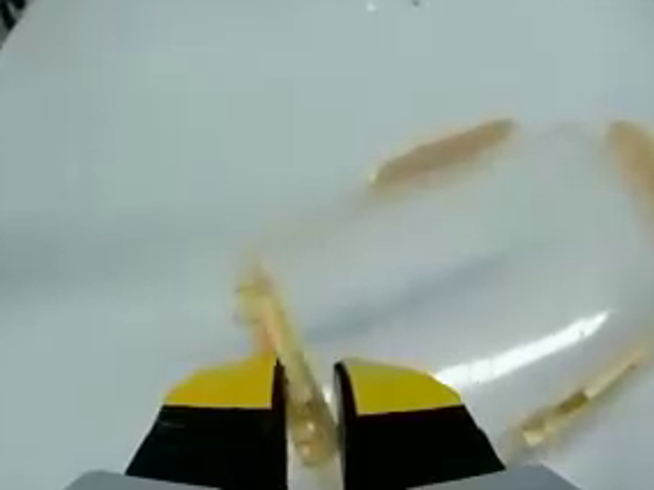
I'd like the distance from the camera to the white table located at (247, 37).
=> The distance between the camera and the white table located at (247, 37) comes out to 45.2 cm.
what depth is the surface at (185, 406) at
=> From where the picture was taken, the surface at (185, 406) is about 9.1 cm away.
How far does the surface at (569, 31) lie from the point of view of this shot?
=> The surface at (569, 31) sits 44.4 cm from the camera.
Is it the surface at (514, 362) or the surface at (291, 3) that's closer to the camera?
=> Measured from the camera, the closer of the surface at (514, 362) and the surface at (291, 3) is the surface at (514, 362).
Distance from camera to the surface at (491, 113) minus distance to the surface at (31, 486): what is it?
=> From the camera, the surface at (491, 113) is more distant than the surface at (31, 486) by 16.7 cm.
